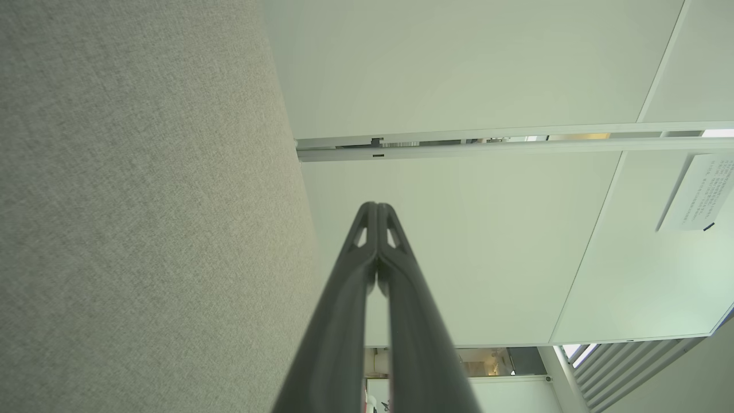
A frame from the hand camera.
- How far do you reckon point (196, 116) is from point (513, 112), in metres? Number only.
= 0.786
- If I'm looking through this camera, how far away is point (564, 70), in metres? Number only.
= 0.694
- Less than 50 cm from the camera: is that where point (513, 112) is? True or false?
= false
